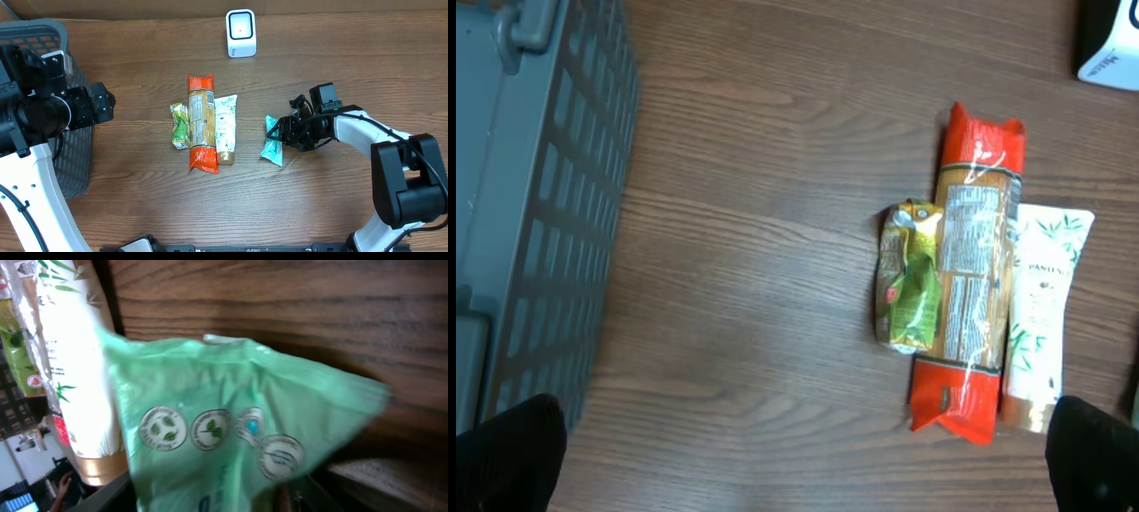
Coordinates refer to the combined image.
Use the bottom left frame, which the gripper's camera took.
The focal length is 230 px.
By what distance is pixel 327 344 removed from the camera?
0.072 metres

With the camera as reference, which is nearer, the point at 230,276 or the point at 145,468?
the point at 145,468

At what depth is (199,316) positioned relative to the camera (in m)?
0.108

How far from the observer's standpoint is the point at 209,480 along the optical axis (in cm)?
7.6

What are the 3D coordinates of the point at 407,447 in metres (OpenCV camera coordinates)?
(0.055, 0.018, 0.066)

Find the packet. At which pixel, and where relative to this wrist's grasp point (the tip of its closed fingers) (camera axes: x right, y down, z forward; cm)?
[231, 421], offset (0.3, -2.3, -1.9)

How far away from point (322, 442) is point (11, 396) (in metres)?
0.574

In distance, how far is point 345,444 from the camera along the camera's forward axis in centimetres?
7.8

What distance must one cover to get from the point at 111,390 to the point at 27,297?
10.2 centimetres

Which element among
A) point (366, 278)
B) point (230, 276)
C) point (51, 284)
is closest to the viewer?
point (366, 278)

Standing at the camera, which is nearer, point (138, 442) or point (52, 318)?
point (138, 442)

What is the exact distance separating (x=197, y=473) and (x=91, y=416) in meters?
0.131

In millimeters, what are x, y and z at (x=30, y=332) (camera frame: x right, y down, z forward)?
(-164, -45, 193)

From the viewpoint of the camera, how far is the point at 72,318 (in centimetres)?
14.7

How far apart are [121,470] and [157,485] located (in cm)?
14.1

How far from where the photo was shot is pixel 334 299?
6.7cm

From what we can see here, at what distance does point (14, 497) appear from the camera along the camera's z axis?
2289 millimetres

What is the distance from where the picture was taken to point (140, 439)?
0.069 metres
